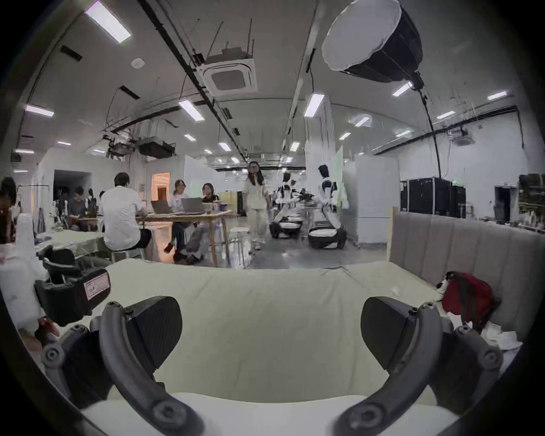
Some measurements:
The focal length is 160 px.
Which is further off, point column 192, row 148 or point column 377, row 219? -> point column 192, row 148
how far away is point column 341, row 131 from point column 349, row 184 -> 5.17 meters
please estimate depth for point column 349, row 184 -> 3.14 meters
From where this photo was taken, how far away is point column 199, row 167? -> 7.30 meters
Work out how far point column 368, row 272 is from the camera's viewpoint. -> 0.79 meters
